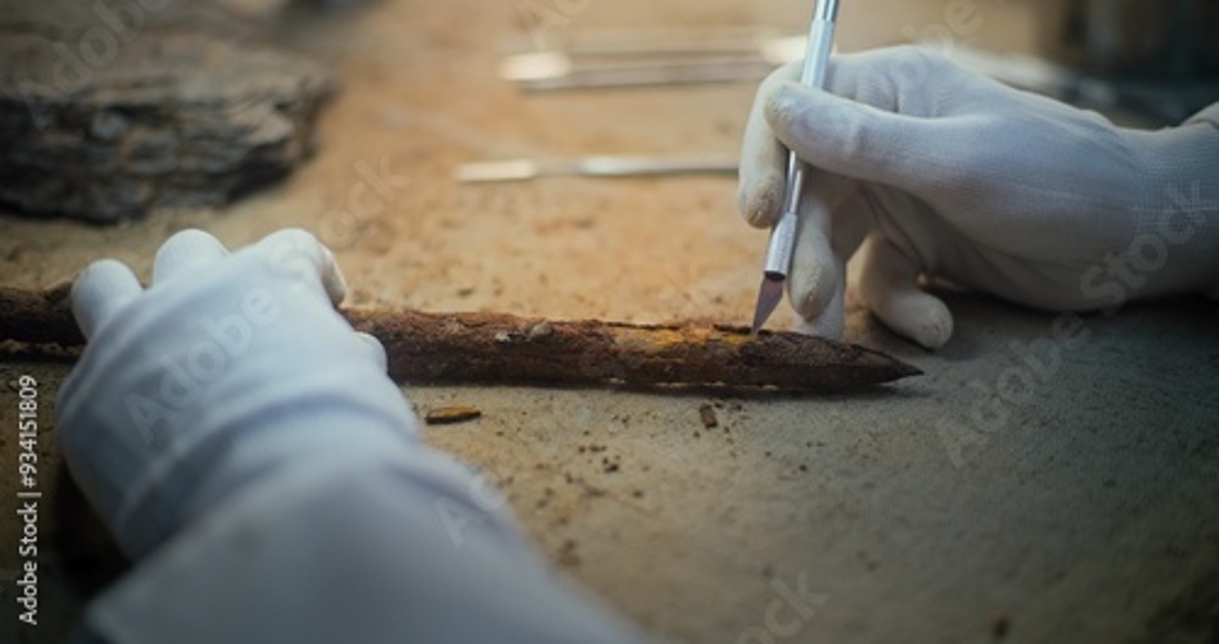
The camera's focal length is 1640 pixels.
Could you tell me how far apart the metal tweezers at (652, 59) and the spot at (279, 374) really are? Tell me briefly.
=> About 393 mm apart.
Report the depth value at the metal tweezers at (652, 59). Tell me briefly.
=> It's about 683 mm away.
From the camera's point of view, is the spot at (861, 315) more than 900 mm away?
=> No.
From where the camera is, is the spot at (891, 513) the more distant one compared to the spot at (503, 150)?
=> No.
Compute the depth of the spot at (279, 374) in camera coordinates. Tell me briefly.
=> That's 318 mm.
Distance between the spot at (861, 315) and the spot at (503, 150) please
Tell me briefly.
=> The distance is about 185 mm.
